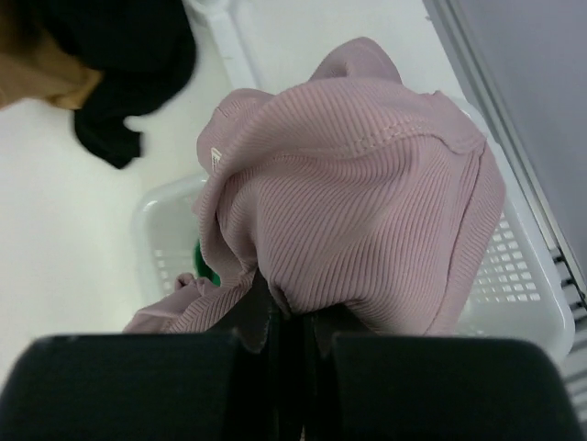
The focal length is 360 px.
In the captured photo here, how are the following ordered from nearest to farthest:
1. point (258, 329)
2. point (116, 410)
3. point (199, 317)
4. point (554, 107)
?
point (116, 410), point (258, 329), point (199, 317), point (554, 107)

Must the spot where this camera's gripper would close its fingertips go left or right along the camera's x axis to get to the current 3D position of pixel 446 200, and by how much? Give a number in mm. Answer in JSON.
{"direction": "right", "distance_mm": 46}

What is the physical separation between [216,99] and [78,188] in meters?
0.20

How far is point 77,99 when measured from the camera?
0.41 meters

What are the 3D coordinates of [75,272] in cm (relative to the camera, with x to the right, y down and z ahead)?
(-25.4, 5.5, 40.9)

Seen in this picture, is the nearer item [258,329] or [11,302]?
[258,329]

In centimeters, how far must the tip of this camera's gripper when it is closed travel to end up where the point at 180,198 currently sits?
21.6

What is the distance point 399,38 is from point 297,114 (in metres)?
0.46

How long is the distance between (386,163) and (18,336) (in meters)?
0.47

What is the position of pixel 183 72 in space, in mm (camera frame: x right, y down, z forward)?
(-139, -187, 439)

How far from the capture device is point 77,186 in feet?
1.40

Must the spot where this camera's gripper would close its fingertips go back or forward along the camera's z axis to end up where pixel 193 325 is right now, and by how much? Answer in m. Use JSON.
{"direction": "back", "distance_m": 0.029}

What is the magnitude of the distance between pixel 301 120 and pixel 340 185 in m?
0.02

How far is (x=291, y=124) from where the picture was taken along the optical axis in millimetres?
101

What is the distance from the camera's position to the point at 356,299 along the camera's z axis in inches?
3.87

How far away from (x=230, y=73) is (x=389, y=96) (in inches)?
15.01

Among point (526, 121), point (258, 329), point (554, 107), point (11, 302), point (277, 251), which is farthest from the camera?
point (526, 121)

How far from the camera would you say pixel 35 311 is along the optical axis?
400 mm

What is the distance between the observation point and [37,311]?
400 millimetres

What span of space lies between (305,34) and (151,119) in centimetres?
22.9

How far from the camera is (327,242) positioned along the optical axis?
99mm

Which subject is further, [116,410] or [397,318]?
[397,318]

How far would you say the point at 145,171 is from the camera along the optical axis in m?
0.43

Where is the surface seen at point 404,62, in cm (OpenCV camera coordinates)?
(14.2, -21.6, 47.4)

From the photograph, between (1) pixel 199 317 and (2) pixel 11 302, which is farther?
(2) pixel 11 302

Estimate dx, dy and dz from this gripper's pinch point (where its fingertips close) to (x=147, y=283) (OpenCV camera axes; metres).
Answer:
(-0.127, 0.031, 0.159)

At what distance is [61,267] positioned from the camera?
40.9 cm
